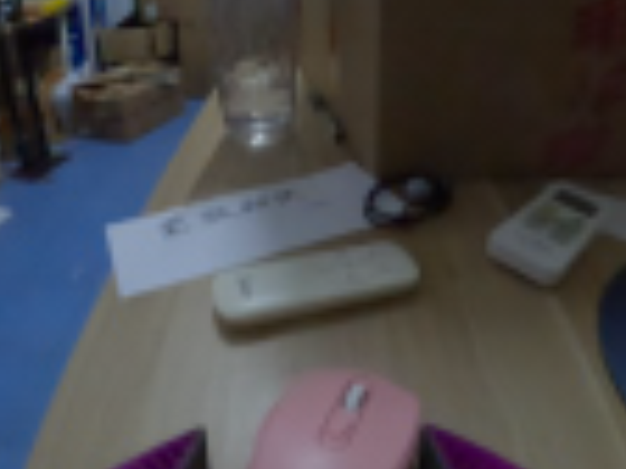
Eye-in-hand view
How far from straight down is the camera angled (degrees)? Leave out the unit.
56
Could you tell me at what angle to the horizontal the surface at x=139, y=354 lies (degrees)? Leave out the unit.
0
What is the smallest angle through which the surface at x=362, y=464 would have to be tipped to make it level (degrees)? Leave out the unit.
13
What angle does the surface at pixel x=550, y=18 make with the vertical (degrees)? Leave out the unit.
1
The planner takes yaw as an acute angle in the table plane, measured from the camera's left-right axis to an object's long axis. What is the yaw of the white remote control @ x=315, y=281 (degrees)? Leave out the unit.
16
